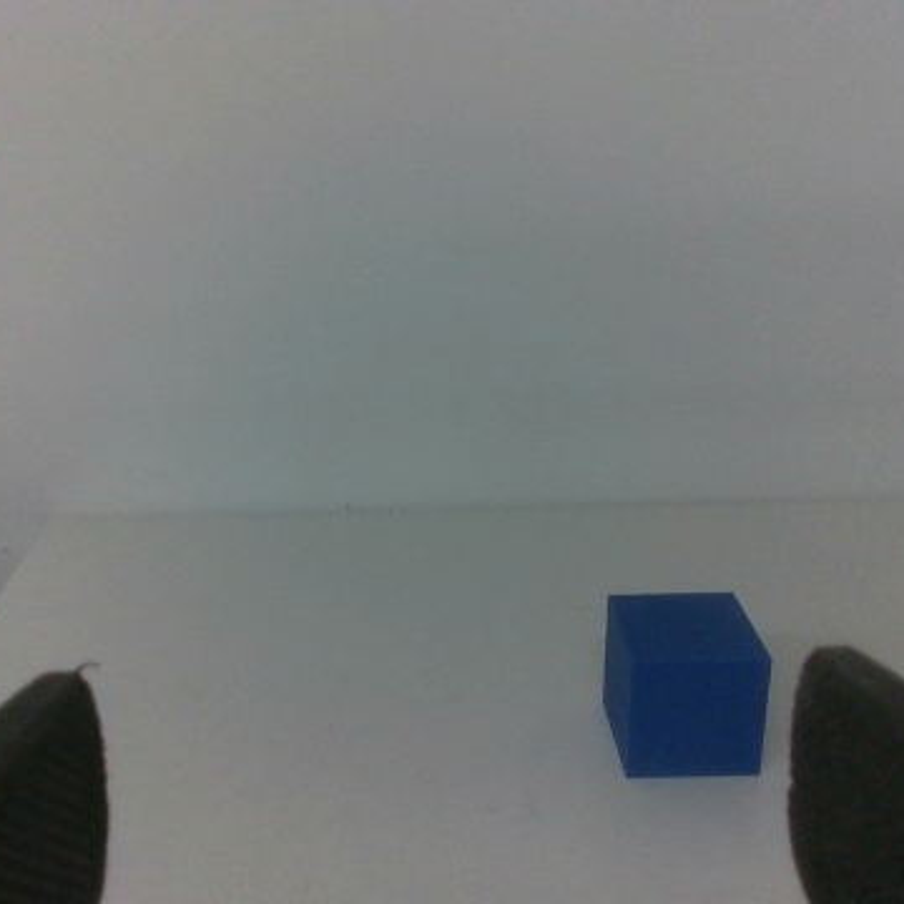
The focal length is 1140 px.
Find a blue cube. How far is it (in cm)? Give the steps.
Position in the image: (686, 651)
Edge pixels: (686, 593), (686, 774)
Apparent size = 774 - 593 = 181 px
Actual size ≈ 6.9 cm
Depth = focal length · actual size / apparent size = 1140 · 6.9 / 181 = 43.5 cm
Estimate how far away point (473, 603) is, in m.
0.556
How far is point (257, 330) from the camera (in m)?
0.620
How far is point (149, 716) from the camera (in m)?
0.474
